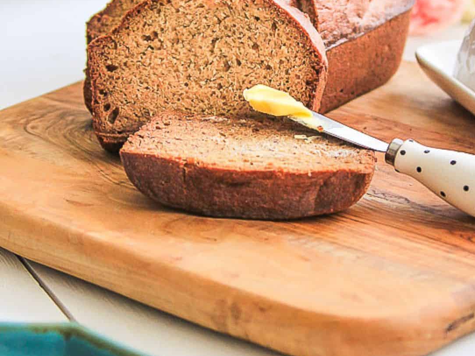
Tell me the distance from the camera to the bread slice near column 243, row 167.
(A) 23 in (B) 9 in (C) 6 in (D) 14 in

(A)

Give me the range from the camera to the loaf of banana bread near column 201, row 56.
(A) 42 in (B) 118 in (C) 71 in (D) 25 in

(D)

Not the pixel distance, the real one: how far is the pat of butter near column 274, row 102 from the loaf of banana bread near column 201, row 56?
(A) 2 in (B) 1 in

(A)

